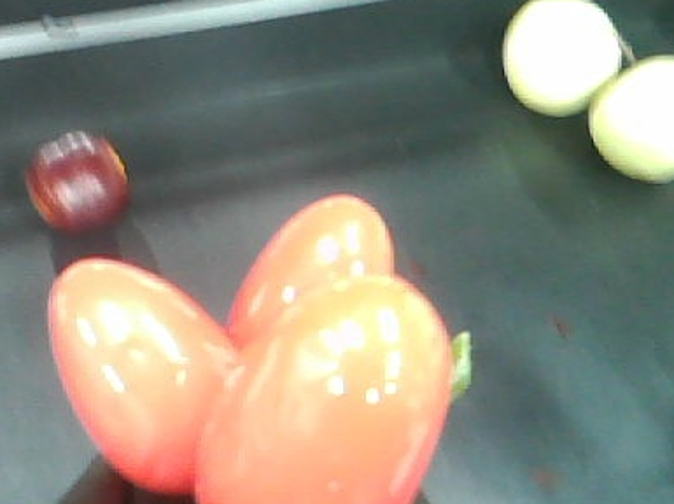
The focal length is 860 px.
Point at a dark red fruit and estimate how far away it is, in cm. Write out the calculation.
Position in the image: (76, 177)
Opposite edges: (33, 205), (121, 161)
Size in pixels = sqrt((121 - 33)^2 + (205 - 161)^2) = 98 px
Actual size ≈ 6.2 cm
Distance = focal length * actual size / size in pixels = 860 * 6.2 / 98 = 54.4 cm
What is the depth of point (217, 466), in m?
0.08
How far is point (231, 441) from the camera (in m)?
0.08
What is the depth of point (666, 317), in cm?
55.4
